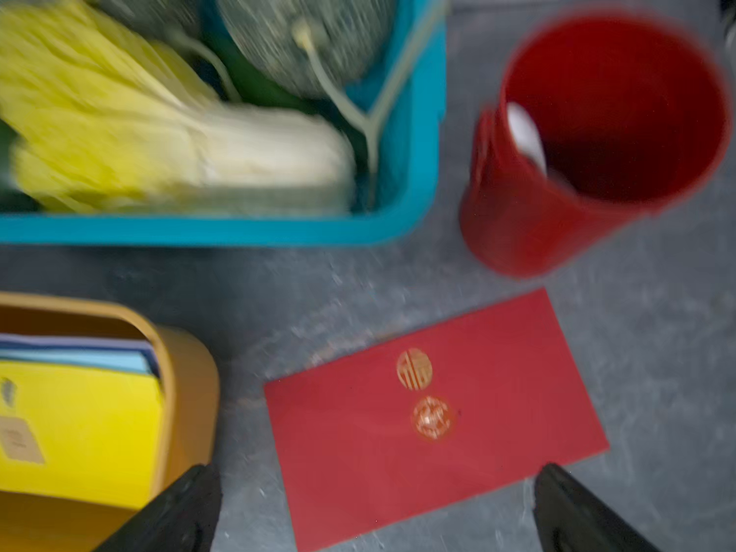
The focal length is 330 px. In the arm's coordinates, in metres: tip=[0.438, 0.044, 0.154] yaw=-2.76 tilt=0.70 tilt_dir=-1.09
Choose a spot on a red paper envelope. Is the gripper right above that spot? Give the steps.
Red paper envelope: pixel (416, 424)
Where the gripper would land: (394, 419)
Offset right in the image ≈ 0.015 m
Offset up in the image ≈ -0.002 m
Image right, in the arm's axes = (cos(yaw), sin(yaw)) = (cos(-2.76), sin(-2.76)) = (-0.928, -0.372)
Image up, in the arm's axes = (-sin(yaw), cos(yaw)) = (0.372, -0.928)
Move = offset right × image right + offset up × image up = 0.015 × (-0.928, -0.372) + (-0.002) × (0.372, -0.928) = (-0.015, -0.004) m
Target = tip + move = (0.438, 0.044) + (-0.015, -0.004) = (0.423, 0.040) m
Length of the move = √((-0.015)² + (-0.004)²) = 0.016 m
Lined up (within 0.02 m)? 0.016 < 0.02, so yes
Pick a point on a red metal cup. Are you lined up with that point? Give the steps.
Red metal cup: pixel (615, 82)
Where the gripper would land: (394, 419)
Offset right in the image ≈ 0.123 m
Offset up in the image ≈ 0.174 m
Image right, in the arm's axes = (cos(yaw), sin(yaw)) = (cos(-2.76), sin(-2.76)) = (-0.928, -0.372)
Image up, in the arm's axes = (-sin(yaw), cos(yaw)) = (0.372, -0.928)
Move = offset right × image right + offset up × image up = 0.123 × (-0.928, -0.372) + 0.174 × (0.372, -0.928) = (-0.049, -0.207) m
Target = tip + move = (0.438, 0.044) + (-0.049, -0.207) = (0.389, -0.163) m
Length of the move = √((-0.049)² + (-0.207)²) = 0.213 m
Lined up (within 0.02 m)? 0.213 ≥ 0.02, so no
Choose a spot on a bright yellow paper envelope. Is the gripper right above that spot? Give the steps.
Bright yellow paper envelope: pixel (52, 430)
Where the gripper would land: (394, 419)
Offset right in the image ≈ -0.218 m
Offset up in the image ≈ -0.006 m
Image right, in the arm's axes = (cos(yaw), sin(yaw)) = (cos(-2.76), sin(-2.76)) = (-0.928, -0.372)
Image up, in the arm's axes = (-sin(yaw), cos(yaw)) = (0.372, -0.928)
Move = offset right × image right + offset up × image up = -0.218 × (-0.928, -0.372) + (-0.006) × (0.372, -0.928) = (0.200, 0.087) m
Target = tip + move = (0.438, 0.044) + (0.200, 0.087) = (0.638, 0.131) m
Length of the move = √(0.200² + 0.087²) = 0.218 m
Lined up (within 0.02 m)? 0.218 ≥ 0.02, so no
